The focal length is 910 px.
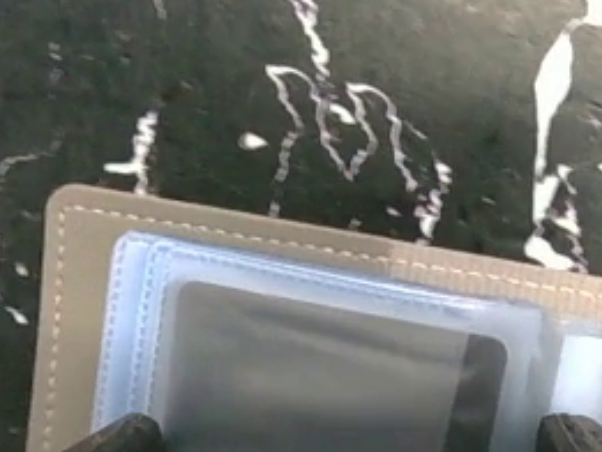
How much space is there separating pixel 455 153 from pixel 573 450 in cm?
5.2

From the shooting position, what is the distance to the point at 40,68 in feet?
0.52

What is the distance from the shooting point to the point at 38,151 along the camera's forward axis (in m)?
0.16

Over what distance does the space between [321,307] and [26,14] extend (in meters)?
0.07

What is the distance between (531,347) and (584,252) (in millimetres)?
17

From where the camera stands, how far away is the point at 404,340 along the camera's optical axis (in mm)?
148

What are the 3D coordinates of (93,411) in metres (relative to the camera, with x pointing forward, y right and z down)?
(0.163, -0.037, 0.033)

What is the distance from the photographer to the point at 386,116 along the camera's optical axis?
14.7 centimetres

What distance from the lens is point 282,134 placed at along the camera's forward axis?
151 millimetres

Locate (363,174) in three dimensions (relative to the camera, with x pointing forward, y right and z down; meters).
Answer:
(0.149, 0.010, -0.008)

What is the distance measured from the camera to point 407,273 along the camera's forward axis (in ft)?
0.48

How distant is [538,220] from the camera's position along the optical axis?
144mm

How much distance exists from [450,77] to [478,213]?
0.86 inches

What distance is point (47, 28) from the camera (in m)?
0.16

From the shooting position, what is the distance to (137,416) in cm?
14.5

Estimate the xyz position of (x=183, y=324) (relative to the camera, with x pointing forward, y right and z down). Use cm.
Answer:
(15.6, -2.0, 1.7)

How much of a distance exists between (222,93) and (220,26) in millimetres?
10

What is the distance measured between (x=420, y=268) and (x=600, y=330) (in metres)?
0.03
